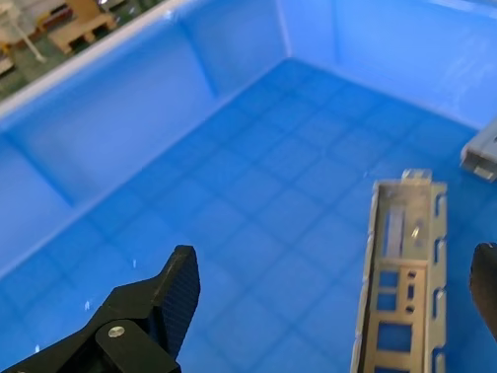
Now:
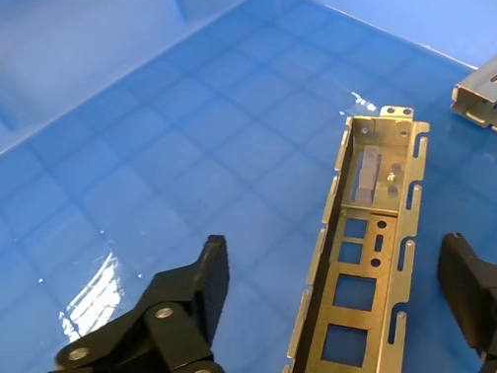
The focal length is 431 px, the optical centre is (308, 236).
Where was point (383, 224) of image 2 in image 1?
[412, 274]
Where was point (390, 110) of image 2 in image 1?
[411, 174]
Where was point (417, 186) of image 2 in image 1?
[441, 242]
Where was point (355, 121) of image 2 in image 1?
[381, 187]
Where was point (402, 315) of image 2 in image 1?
[441, 357]
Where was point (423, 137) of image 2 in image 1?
[442, 197]
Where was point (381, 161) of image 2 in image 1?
[405, 218]
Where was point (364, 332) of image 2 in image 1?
[406, 372]
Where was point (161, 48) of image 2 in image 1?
[196, 123]
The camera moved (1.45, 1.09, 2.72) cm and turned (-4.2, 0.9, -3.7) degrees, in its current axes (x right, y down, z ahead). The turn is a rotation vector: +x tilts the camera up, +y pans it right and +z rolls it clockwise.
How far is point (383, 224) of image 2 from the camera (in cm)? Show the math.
Match in image 1: (412, 274)
Lens distortion: small
With the camera's turn undone = (412, 274) rotated by (4.2, -0.9, 3.7) degrees = (403, 249)
Disparity in y = 249 - 224 = 25 px
Pixels from centre = 249 - 236 = 13 px
Depth = (focal length * move down - pixels from centre * move ahead) / disparity = (431 * 1.09 - 13 * 2.72) / 25 = (469.79 - 35.36) / 25 = 434.43 / 25 = 17.4 cm
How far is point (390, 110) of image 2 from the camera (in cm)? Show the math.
Match in image 1: (411, 174)
Lens distortion: small
With the camera's turn undone = (411, 174) rotated by (4.2, -0.9, 3.7) degrees = (410, 148)
Disparity in y = 148 - 110 = 38 px
Pixels from centre = 148 - 236 = -88 px
Depth = (focal length * move down - pixels from centre * move ahead) / disparity = (431 * 1.09 - (-88) * 2.72) / 38 = (469.79 - (-239.36)) / 38 = 709.15 / 38 = 18.7 cm
